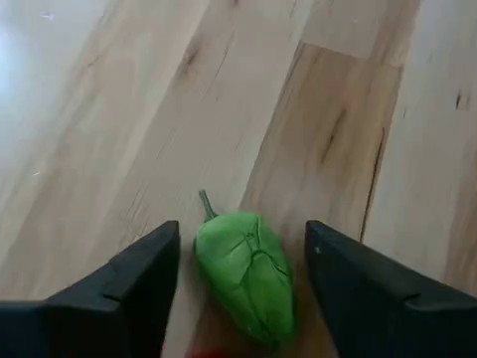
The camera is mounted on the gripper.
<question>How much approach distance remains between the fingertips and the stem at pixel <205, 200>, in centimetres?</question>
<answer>1.0</answer>
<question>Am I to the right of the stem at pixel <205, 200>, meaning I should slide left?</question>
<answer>Yes</answer>
